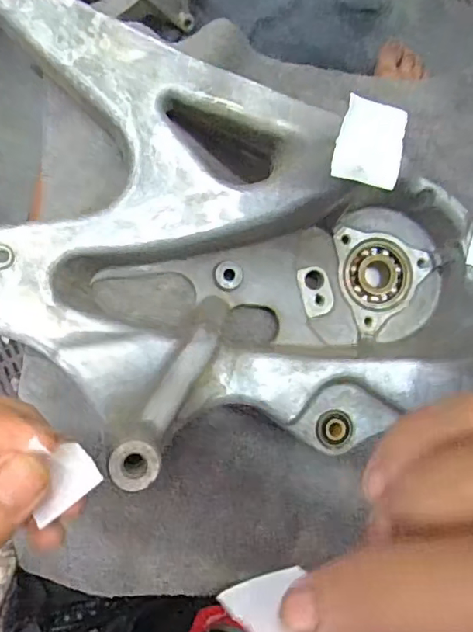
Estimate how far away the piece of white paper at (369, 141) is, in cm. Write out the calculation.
Edge pixels: (380, 102), (359, 183)
Actual span ≈ 3.7 cm
Span in pixels = √((380 - 359)² + (183 - 102)²) = 84 px
Focal length ≈ 540 px
Depth = focal length × actual span / span in pixels = 540 × 3.7 / 84 = 23.8 cm
